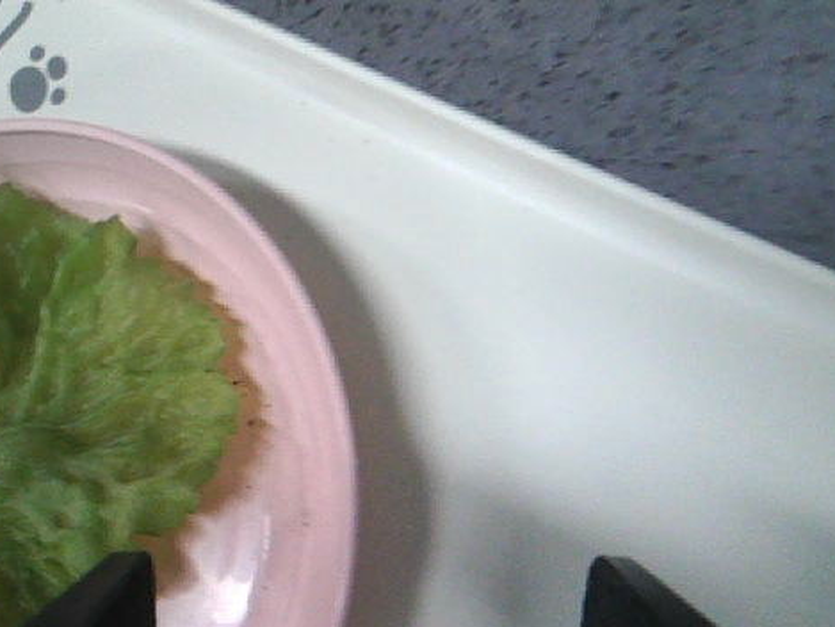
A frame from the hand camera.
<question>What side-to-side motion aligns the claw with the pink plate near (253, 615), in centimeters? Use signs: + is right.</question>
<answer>-2.9</answer>
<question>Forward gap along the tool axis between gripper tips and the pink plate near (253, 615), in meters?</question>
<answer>0.086</answer>
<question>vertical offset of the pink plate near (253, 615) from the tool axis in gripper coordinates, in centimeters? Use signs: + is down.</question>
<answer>5.8</answer>
